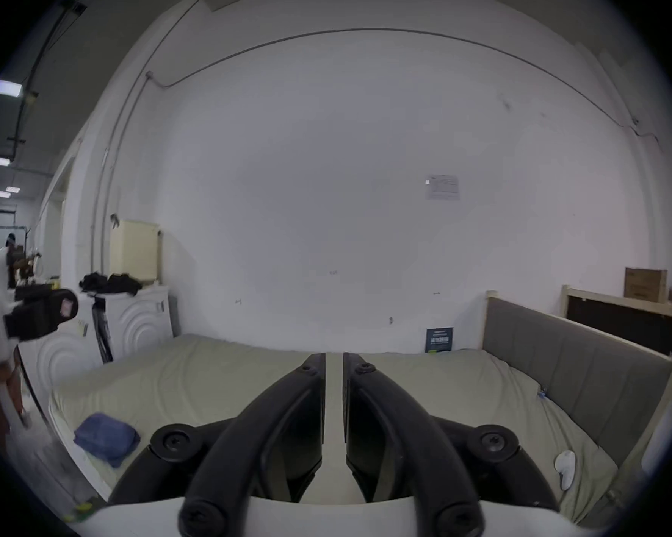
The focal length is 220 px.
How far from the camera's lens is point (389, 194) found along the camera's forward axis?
1197mm

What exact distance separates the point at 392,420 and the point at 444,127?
1.631 metres

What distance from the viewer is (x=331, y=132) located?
4.019 ft

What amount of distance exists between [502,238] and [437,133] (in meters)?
0.807

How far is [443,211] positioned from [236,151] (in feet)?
4.827

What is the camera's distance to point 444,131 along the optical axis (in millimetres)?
1129

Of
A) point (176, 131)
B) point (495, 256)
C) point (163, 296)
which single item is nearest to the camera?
point (495, 256)

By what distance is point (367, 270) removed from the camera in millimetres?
1227

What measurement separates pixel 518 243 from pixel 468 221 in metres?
0.424

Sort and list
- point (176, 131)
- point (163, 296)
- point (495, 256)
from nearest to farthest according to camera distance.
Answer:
1. point (495, 256)
2. point (163, 296)
3. point (176, 131)

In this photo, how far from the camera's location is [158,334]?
1.136 meters

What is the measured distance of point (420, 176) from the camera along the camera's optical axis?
3.833 feet

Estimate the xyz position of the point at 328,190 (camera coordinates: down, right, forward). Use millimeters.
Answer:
(-470, -45, 1241)

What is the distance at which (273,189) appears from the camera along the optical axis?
128.5 centimetres

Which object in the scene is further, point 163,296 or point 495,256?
point 163,296

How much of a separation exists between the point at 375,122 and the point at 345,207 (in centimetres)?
63.1

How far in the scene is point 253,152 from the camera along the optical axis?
1.297 meters

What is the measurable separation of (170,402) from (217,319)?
33.84 inches

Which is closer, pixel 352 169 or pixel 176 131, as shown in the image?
pixel 352 169

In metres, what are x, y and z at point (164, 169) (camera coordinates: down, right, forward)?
(-0.904, -1.574, 1.422)

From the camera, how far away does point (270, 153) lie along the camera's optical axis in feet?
4.202

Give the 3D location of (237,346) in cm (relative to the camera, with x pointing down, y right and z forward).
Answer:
(48.5, -60.9, 118.9)
